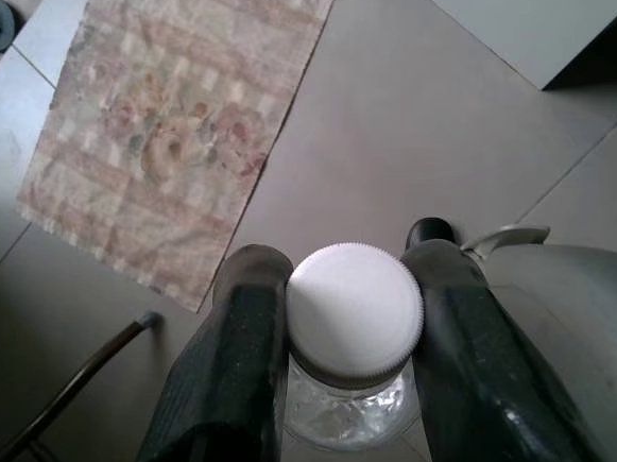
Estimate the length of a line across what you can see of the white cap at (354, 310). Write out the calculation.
True size ≈ 2.7 cm
Endpoints: (354, 243), (354, 388)
Apparent size = 388 - 243 = 145 px
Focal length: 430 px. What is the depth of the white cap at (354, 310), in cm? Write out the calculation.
Depth = focal length * true size / apparent size = 430 * 2.7 / 145 = 8.0 cm
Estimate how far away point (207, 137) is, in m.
0.683
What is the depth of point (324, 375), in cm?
7.7
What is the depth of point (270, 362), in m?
0.060
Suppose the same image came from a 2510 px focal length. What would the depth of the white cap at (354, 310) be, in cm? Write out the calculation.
Depth = focal length * true size / apparent size = 2510 * 2.7 / 145 = 46.7 cm
